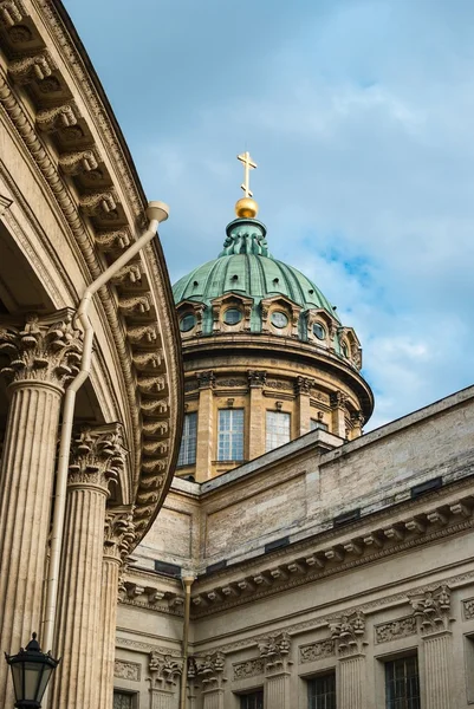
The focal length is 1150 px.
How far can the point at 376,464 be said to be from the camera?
3422 cm

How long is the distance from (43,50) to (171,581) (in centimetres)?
2681

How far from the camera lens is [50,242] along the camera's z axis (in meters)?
13.3

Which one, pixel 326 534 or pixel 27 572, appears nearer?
pixel 27 572

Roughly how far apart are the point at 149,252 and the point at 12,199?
3.40 meters

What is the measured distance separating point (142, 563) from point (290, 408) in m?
15.0

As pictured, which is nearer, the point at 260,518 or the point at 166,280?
the point at 166,280

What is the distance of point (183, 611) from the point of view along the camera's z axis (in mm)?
36812

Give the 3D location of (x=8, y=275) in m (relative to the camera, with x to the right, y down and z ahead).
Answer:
(-2.60, -0.90, 13.07)

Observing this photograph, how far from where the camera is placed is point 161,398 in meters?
18.1

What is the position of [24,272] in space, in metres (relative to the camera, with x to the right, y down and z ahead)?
(-2.41, -0.93, 12.98)

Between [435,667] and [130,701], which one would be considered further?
[130,701]

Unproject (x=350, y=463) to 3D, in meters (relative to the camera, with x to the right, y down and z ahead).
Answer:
(3.48, 3.35, 35.12)

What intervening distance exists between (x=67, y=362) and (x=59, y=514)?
2.02m

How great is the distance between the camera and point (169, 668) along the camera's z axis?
3569 centimetres

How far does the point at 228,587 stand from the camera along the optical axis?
35.6m

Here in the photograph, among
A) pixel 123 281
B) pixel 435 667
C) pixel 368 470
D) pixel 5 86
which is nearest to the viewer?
pixel 5 86

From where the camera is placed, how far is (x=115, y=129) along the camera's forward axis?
13648 mm

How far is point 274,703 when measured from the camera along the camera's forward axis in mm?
33125

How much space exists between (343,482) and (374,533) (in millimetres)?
3777

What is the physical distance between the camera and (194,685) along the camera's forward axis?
119 feet

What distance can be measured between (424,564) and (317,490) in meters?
6.14

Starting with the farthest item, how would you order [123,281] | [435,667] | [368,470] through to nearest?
[368,470]
[435,667]
[123,281]
